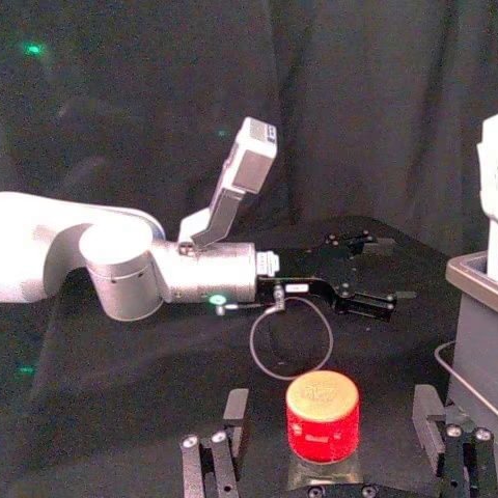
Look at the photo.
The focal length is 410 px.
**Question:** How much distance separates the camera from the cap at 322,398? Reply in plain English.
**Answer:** The depth of the cap at 322,398 is 0.159 meters.

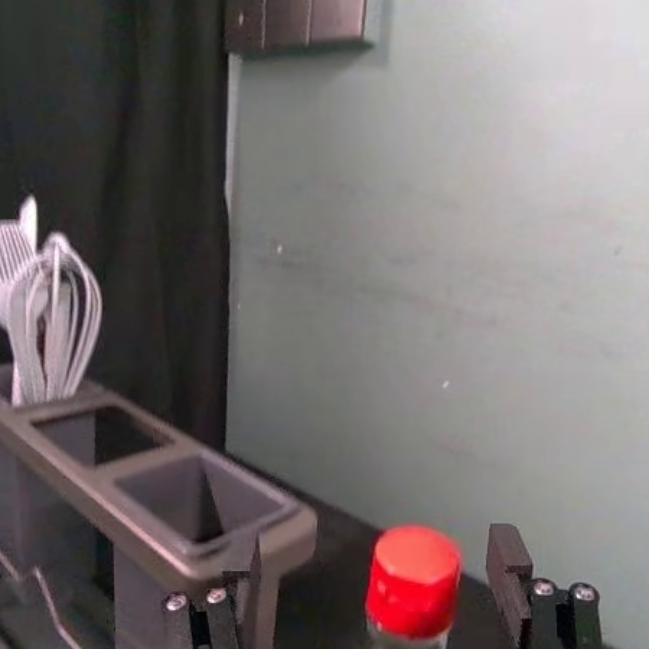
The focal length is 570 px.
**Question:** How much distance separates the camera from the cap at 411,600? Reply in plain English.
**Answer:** The depth of the cap at 411,600 is 0.181 meters.

